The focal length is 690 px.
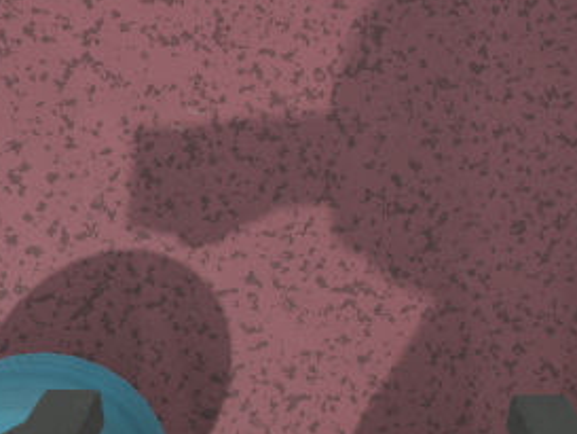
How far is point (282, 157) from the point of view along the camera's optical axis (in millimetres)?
184

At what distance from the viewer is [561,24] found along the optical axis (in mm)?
199

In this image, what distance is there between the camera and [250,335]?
180 mm

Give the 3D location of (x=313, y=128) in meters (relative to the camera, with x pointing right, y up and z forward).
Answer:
(0.007, 0.023, 0.186)

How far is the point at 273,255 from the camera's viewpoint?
0.599ft

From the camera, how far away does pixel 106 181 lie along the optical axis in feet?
0.581

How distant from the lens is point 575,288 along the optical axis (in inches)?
7.70

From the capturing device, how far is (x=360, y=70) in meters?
0.189

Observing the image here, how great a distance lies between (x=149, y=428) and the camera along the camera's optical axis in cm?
14.0

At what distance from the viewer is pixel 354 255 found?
0.186 m
